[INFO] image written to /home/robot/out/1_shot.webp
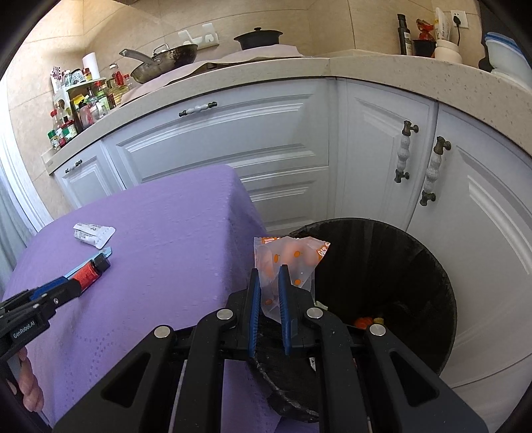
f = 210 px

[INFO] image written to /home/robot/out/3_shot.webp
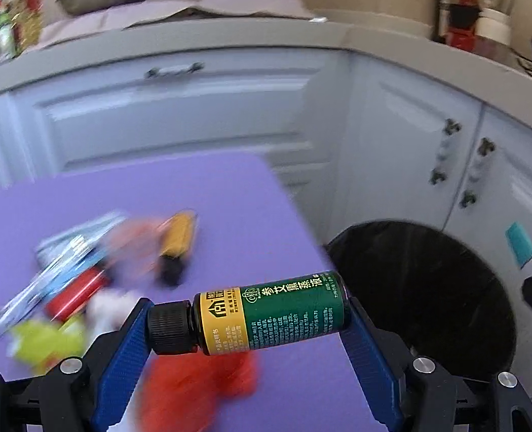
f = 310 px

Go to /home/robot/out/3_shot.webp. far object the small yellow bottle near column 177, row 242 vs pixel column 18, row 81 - Pixel column 18, row 81.
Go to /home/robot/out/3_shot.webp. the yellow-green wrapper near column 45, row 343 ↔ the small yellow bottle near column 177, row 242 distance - 127 mm.
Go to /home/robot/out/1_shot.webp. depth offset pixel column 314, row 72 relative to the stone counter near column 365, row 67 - 162 mm.
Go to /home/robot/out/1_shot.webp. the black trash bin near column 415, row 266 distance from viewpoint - 237 mm.
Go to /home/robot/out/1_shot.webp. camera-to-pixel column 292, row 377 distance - 189 mm.
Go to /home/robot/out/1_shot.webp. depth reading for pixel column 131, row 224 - 243 mm.
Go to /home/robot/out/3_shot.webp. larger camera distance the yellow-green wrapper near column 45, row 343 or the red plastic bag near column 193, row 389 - The yellow-green wrapper.
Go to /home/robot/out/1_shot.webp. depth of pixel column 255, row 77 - 450 mm.
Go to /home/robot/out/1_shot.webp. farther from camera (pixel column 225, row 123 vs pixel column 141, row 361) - Pixel column 225, row 123.
